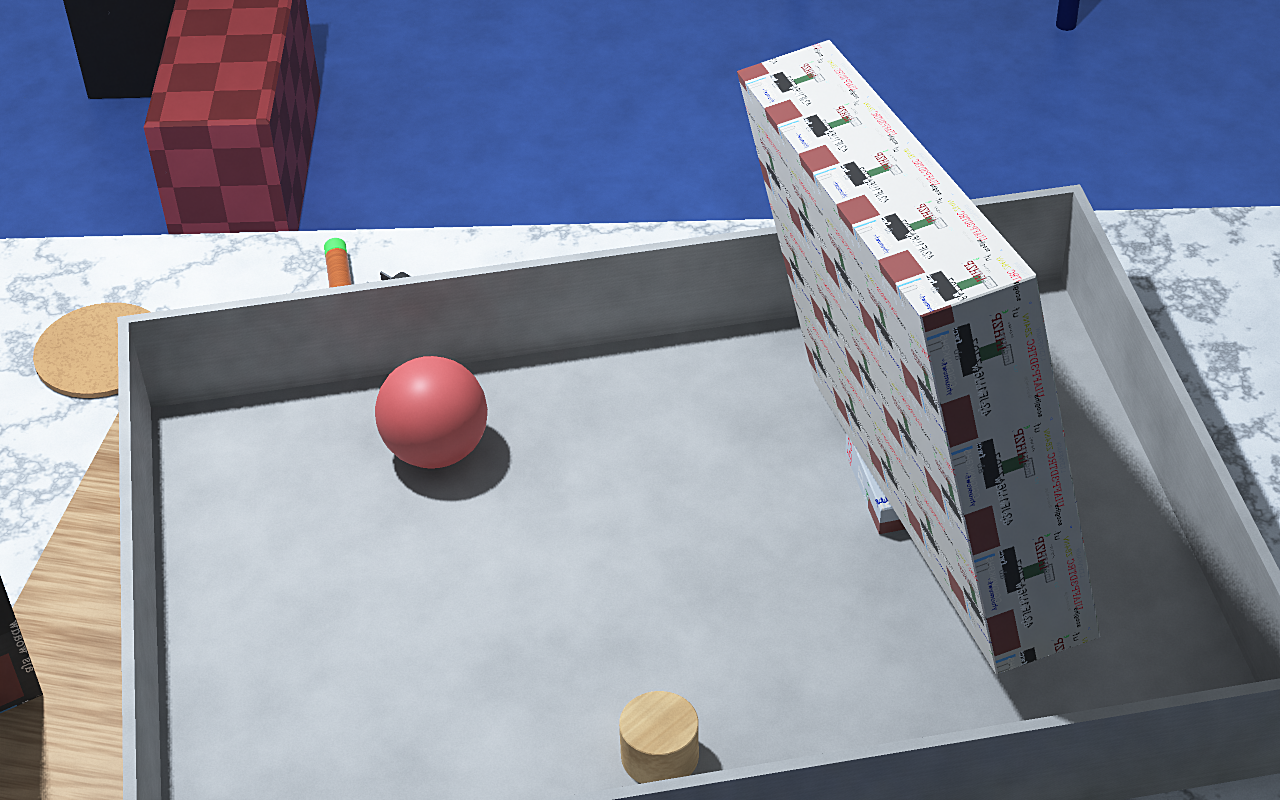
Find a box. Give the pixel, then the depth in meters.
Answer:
[926, 352], 0.976 meters

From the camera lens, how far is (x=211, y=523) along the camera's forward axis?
1.27m

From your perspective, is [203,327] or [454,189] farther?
[454,189]

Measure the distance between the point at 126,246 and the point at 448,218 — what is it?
1.28 meters

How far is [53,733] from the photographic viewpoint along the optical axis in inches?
46.15

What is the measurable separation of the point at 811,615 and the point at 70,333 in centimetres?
52.3

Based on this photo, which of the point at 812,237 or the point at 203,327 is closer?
the point at 812,237

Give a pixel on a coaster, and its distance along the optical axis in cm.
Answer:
(83, 350), 138.2 cm

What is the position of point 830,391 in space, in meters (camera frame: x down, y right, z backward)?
(-0.005, 0.113, -1.288)

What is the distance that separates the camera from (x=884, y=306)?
1035mm

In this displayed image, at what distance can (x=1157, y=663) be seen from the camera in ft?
3.88

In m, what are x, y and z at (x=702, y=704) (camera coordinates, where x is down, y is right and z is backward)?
(0.165, 0.034, -1.171)

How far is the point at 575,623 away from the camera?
121.3 centimetres

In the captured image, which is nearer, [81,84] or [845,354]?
[845,354]

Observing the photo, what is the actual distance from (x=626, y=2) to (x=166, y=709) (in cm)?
203.0

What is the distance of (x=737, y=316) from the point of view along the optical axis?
1.38 meters

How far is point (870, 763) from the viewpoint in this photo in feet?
3.48

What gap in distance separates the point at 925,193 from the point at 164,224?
184.2 centimetres

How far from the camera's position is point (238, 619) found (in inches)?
48.10
